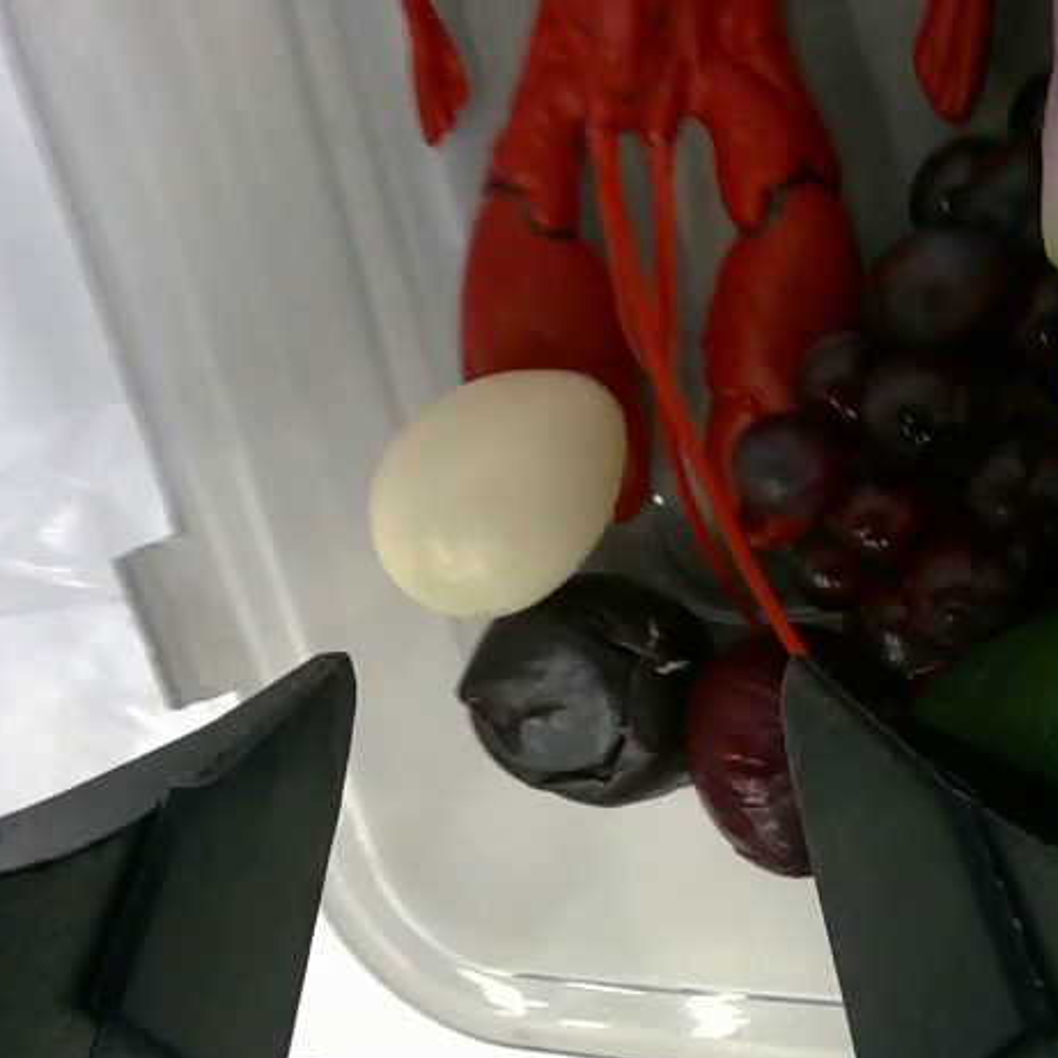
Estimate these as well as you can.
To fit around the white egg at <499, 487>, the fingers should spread 6 cm.
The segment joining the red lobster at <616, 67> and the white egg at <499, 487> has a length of 8 cm.
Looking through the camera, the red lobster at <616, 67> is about 16 cm away.
